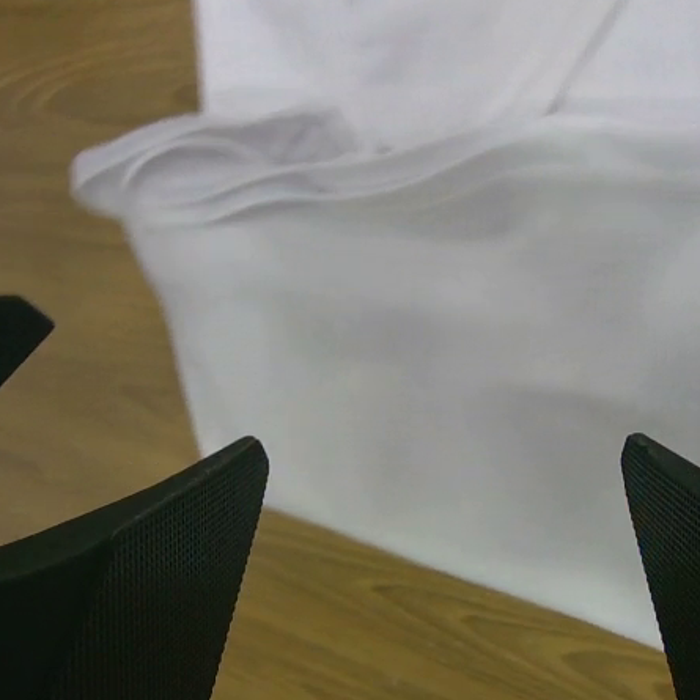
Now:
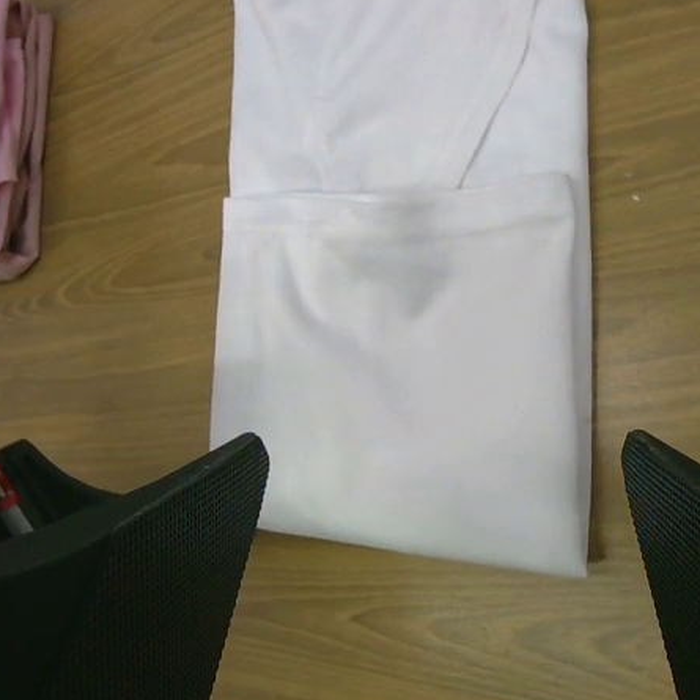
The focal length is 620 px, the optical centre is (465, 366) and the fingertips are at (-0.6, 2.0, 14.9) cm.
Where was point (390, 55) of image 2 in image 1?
out of view
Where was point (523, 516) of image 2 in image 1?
[602, 566]
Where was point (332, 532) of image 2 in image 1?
[351, 531]
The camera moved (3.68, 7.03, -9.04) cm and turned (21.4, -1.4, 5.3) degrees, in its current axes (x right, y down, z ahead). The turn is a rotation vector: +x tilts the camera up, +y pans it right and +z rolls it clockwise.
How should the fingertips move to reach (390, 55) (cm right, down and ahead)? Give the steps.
In image 1: out of view, so can't triangulate
Depth by eye ≈ 32.7 cm
Right of the camera ≈ -4.0 cm
Down from the camera ≈ -16.6 cm
Offset = (right, down, depth) - fingertips = (-4.0, -16.6, 32.7) - (-0.6, 2.0, 14.9) = (-3.4, -18.6, 17.8) cm
Between the fingers? no
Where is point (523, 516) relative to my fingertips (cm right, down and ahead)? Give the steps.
In image 1: (602, 566)
Lens distortion: small
Without the rotation = (602, 566) rotated by (-21.4, 1.4, -5.3) degrees = (685, 856)
Shift in y = 856 - 516 = 340 px
Pixels from centre = 856 - 366 = 490 px
Depth = (focal length * move down - pixels from centre * move ahead) / shift = (620 * 7.03 - 490 * (-9.04)) / 340 = (4358.6 - (-4429.6)) / 340 = 8788.2 / 340 = 25.8 cm
Right of the camera = (x - centre x) * depth / focal length = (523 - 465) * 25.8 / 620 = 2.4 cm
Down from the camera = (y - centre y) * depth / focal length = (516 - 366) * 25.8 / 620 = 6.2 cm
Offset = (right, down, depth) - fingertips = (2.4, 6.2, 25.8) - (-0.6, 2.0, 14.9) = (3.0, 4.2, 10.9) cm
Between the fingers? no
